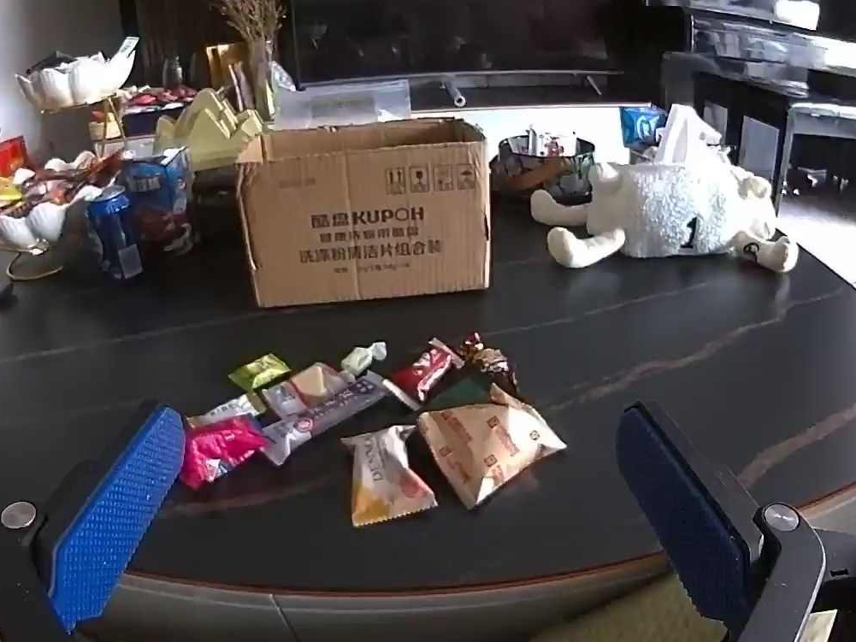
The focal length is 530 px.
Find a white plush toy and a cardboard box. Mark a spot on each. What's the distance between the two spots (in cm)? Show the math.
White plush toy: pixel (693, 207), depth ≈ 53.7 cm
Cardboard box: pixel (365, 210), depth ≈ 47.7 cm
Offset in the image plane ≈ 36.7 cm
Depth offset = 53.7 − 47.7 = 6.0 cm
Distance = √(offset in the image plane² + depth offset²) = √(36.7² + 6.0²) = 37.2 cm
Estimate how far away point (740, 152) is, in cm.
176.6
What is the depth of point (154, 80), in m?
1.926
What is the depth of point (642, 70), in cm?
170.8
